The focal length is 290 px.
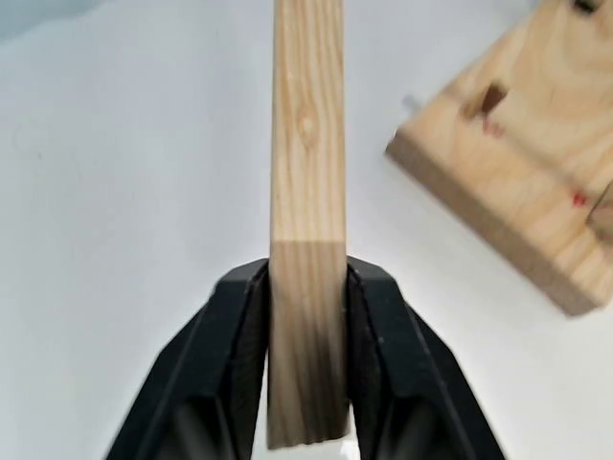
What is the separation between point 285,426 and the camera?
0.08 metres

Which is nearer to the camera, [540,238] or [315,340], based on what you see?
[315,340]

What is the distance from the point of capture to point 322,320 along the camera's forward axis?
82 mm

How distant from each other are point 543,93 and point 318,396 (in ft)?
0.76

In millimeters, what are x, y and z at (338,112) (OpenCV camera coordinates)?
(11, -46, 99)

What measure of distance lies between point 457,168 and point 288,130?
11.8 centimetres

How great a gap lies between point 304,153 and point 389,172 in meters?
0.12

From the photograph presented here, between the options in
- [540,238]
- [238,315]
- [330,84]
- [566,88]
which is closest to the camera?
[238,315]

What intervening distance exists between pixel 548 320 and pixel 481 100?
0.14 metres

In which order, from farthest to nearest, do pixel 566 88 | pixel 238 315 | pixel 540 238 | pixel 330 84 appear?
1. pixel 566 88
2. pixel 540 238
3. pixel 330 84
4. pixel 238 315

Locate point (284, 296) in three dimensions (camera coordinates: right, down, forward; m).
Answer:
(-0.006, 0.014, 0.083)

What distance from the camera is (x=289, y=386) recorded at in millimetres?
80

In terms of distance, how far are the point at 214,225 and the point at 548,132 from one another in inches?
8.44

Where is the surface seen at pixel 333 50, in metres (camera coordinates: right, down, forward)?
(0.010, -0.069, 0.103)

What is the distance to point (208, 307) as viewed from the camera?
6.6cm

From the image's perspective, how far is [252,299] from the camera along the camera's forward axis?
0.230 ft

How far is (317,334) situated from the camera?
0.266ft

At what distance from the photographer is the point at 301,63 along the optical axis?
0.332 ft

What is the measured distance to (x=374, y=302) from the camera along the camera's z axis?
67 mm

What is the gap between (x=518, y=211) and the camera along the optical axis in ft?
0.52

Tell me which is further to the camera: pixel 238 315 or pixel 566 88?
pixel 566 88

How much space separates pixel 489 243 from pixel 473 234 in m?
0.01

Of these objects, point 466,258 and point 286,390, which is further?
point 466,258
